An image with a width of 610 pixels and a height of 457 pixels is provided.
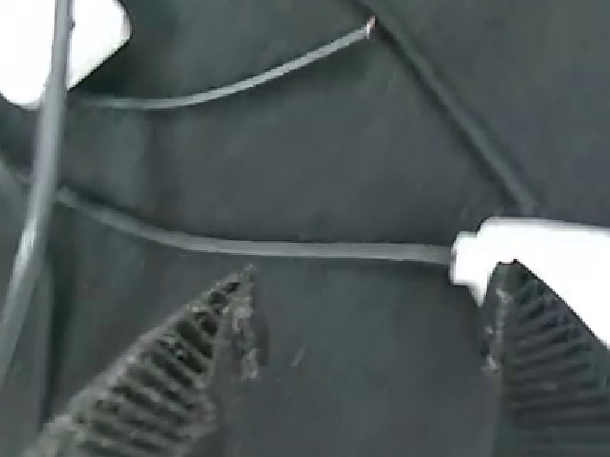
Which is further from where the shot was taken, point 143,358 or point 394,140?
point 394,140

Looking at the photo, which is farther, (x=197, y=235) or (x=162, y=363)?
(x=197, y=235)

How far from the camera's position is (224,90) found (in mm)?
174

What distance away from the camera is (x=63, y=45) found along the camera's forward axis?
0.480ft

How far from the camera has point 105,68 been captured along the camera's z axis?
0.560 ft

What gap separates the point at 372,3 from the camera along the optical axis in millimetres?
169

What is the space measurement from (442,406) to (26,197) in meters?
0.130

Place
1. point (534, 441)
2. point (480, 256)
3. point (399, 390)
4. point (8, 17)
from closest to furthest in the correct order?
point (534, 441) < point (8, 17) < point (480, 256) < point (399, 390)

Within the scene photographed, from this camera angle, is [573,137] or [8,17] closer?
[8,17]

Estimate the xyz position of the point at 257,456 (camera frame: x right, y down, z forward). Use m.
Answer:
(-0.014, 0.067, 0.204)

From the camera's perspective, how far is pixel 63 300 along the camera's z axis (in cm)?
18.8

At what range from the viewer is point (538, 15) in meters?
0.172

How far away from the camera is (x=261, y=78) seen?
172mm

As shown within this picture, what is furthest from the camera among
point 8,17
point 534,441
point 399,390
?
point 399,390

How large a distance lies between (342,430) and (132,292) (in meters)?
0.073

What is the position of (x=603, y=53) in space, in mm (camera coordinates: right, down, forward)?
(78, -46, 176)

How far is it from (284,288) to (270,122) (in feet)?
0.152

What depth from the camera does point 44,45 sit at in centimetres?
14.9

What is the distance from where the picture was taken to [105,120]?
0.572 feet

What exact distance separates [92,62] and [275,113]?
46 mm

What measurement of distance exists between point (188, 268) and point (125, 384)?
0.290 feet

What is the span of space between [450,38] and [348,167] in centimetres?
4.2

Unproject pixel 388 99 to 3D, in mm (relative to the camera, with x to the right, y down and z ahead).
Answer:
(22, -34, 176)
